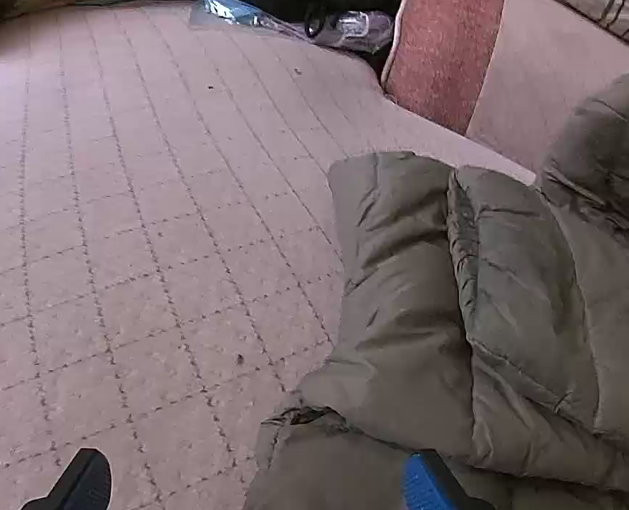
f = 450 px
Question: Is the grey-brown padded coat at x=516, y=372 nearer than 0.1 meters to the camera or not? (Y/N)
Answer: N

Question: How far back from the lens is the pink quilted bed at x=8, y=256? No need to be exact.
Answer: 0.20 meters

Question: Pick the farther one: the plastic bag at x=284, y=21 or the spot at x=455, y=230.
Answer: The plastic bag at x=284, y=21

Question: How far does the spot at x=167, y=237 lie from the point of view of this shot? No need to be exact.
Answer: 0.23 meters

Question: How much further from the lens than the spot at x=107, y=337 is the spot at x=283, y=285? No need to be exact.
Answer: 0.05 meters

Question: In terms of depth, which comes first from the camera: the spot at x=413, y=48 or the spot at x=138, y=153?
Answer: The spot at x=138, y=153

